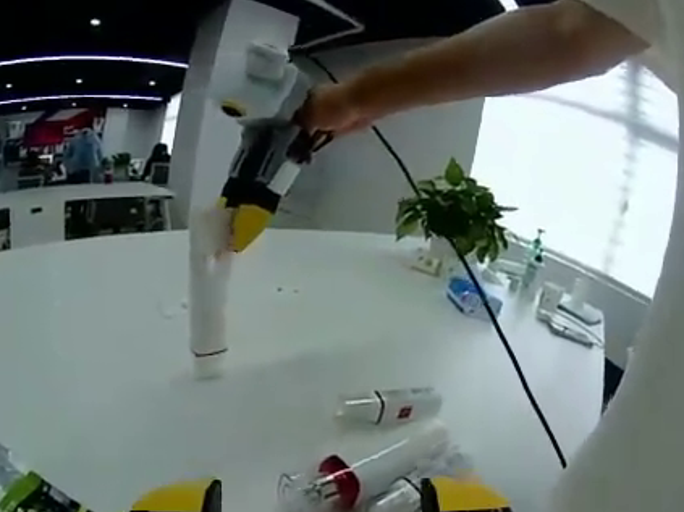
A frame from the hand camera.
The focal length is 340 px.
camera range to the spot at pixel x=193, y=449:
0.233 m
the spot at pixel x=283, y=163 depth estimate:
0.306 m
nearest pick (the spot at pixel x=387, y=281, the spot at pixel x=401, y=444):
the spot at pixel x=401, y=444
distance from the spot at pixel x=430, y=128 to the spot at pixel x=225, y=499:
2.852 m
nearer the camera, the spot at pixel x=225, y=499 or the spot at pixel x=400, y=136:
the spot at pixel x=225, y=499
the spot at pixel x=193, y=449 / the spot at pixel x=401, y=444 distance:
0.182 m
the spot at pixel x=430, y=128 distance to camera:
2.624 m
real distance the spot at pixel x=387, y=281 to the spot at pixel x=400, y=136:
2.280 m
